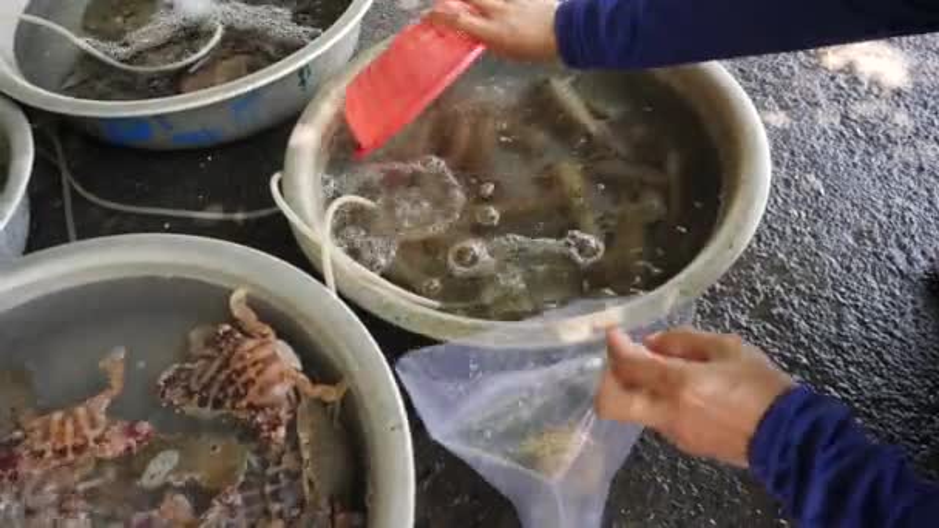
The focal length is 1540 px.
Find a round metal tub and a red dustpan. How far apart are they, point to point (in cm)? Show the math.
Round metal tub: pixel (635, 311), depth: about 146.2 cm
Red dustpan: pixel (405, 81), depth: about 158.5 cm
Difference across the image: about 32.4 cm
Depth difference = 158.5 - 146.2 = 12.3 cm
Total distance = sqrt(difference across the image^2 + depth difference^2) = sqrt(32.4^2 + 12.3^2) = 34.7 cm
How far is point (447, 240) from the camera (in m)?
1.633
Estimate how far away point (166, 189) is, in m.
1.775
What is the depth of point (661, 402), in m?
1.289
